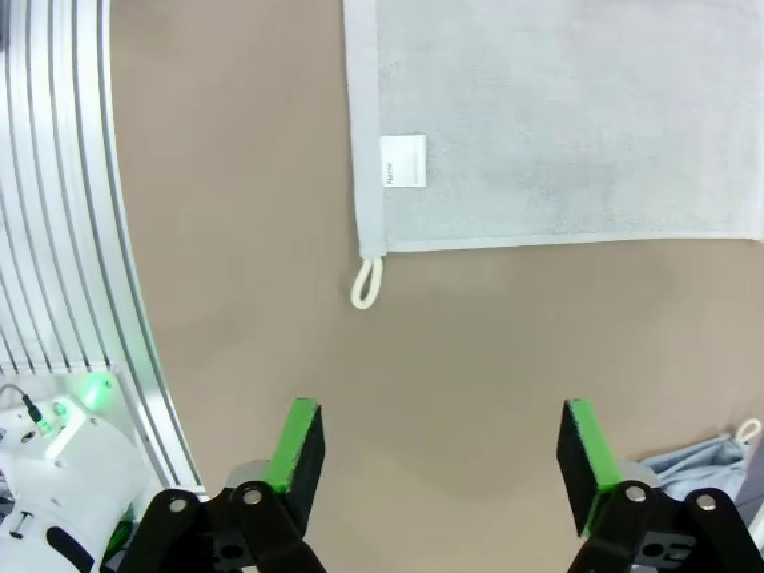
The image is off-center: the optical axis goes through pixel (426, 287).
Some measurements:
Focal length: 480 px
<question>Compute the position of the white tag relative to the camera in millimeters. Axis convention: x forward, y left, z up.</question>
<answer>281, 14, 81</answer>
